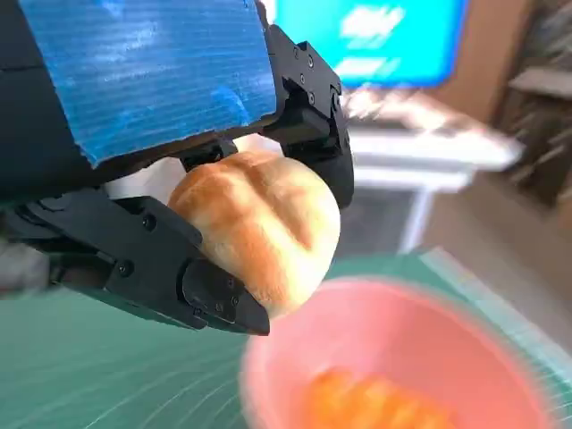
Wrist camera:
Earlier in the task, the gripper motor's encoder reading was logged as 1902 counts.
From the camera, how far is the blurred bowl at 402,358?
31.0 cm

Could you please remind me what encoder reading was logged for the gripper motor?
The logged encoder reading was 1902 counts.

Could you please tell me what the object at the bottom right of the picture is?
It is a pink bowl.

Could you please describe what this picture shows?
A black robotic gripper with blue tape on it holds a bread roll above a green surface, near a pink bowl with something orange inside, with a blurred room and a bright screen in the background.

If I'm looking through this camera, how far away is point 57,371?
31.9 cm

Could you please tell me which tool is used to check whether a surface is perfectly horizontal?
A spirit level

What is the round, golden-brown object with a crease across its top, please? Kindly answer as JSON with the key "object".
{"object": "bread roll"}

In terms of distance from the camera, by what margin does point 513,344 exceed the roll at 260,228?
28.1 cm

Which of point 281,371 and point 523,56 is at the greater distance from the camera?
Point 523,56

